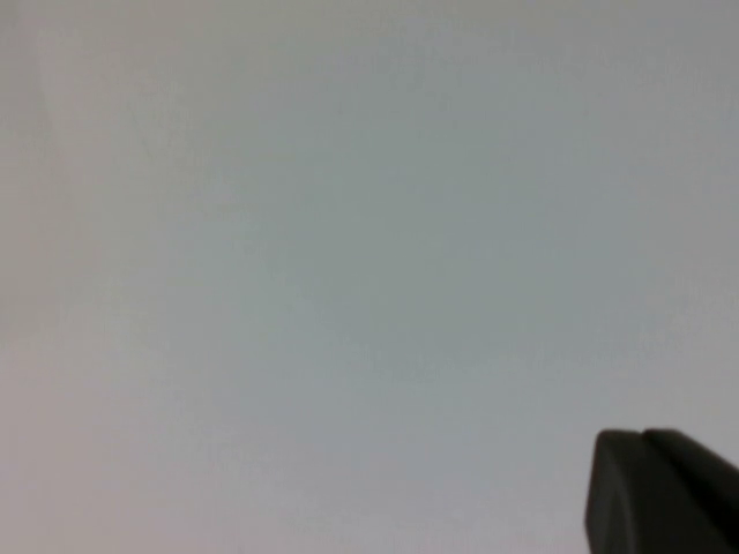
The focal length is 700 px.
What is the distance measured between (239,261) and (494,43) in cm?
16.1

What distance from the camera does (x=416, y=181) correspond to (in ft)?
1.113

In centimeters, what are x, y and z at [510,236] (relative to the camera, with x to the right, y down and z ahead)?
(7.4, -2.4, 34.1)

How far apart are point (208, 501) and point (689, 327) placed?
0.863 ft

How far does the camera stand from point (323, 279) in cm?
35.1

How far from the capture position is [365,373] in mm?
359

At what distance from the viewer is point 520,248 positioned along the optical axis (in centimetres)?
34.2

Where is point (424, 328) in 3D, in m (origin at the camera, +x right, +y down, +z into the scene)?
(0.033, 0.022, 0.352)

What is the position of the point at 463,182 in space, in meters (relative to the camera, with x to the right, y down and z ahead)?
(0.050, -0.050, 0.338)

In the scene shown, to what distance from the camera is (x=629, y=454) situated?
0.102 m

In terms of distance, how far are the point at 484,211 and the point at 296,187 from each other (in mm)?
93

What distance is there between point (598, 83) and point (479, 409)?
0.553 feet

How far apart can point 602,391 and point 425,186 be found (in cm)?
13.7

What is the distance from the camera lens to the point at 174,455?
37.5 centimetres

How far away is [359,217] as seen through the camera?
343 mm

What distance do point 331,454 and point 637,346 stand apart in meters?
0.164

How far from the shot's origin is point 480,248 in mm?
343

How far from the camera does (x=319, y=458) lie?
369mm
